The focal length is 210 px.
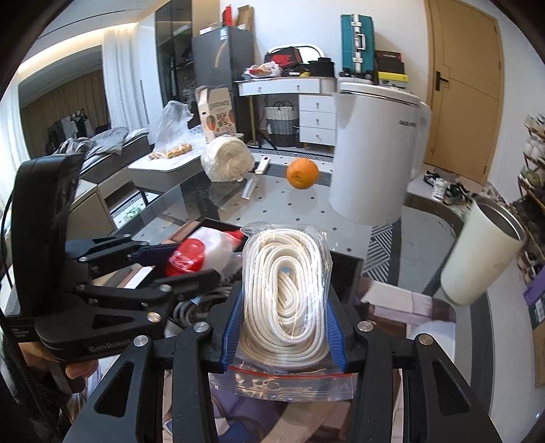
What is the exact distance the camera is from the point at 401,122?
0.717 ft

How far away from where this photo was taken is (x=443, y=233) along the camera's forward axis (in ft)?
1.017

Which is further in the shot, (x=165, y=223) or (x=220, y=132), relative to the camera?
(x=220, y=132)

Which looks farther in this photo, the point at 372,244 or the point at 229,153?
the point at 229,153

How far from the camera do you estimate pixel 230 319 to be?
86 mm

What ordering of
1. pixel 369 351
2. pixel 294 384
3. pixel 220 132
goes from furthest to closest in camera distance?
pixel 220 132 > pixel 294 384 > pixel 369 351

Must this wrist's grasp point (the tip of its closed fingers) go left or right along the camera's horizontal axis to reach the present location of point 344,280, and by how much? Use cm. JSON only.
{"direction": "right", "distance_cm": 5.5}

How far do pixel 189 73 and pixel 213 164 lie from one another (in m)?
2.517

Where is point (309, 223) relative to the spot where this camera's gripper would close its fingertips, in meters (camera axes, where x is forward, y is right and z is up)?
(0.211, 0.043, 0.057)

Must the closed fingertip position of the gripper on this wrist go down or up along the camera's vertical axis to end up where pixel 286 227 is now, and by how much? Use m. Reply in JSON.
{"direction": "up", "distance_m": 0.042}

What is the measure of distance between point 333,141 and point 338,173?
1634mm

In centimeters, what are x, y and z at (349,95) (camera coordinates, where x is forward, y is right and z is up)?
(23.2, 9.3, 19.6)

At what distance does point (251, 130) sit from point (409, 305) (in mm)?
2414

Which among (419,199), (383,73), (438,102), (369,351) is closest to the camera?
(369,351)

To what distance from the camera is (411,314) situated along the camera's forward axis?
0.652 feet

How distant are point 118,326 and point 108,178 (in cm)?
181.4

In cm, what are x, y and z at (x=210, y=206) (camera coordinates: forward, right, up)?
(38.9, -14.0, 5.7)

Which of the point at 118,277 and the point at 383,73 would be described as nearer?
the point at 118,277

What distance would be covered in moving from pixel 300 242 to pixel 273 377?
0.264 ft

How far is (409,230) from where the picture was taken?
0.320 meters

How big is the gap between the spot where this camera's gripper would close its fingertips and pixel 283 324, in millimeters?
32

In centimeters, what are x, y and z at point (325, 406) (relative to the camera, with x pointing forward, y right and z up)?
(13.7, 3.8, -15.0)

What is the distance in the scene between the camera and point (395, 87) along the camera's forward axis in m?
1.203

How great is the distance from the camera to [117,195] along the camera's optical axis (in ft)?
4.594

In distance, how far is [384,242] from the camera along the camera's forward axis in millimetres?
298

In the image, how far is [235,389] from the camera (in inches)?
3.66

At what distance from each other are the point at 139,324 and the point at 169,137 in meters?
1.233
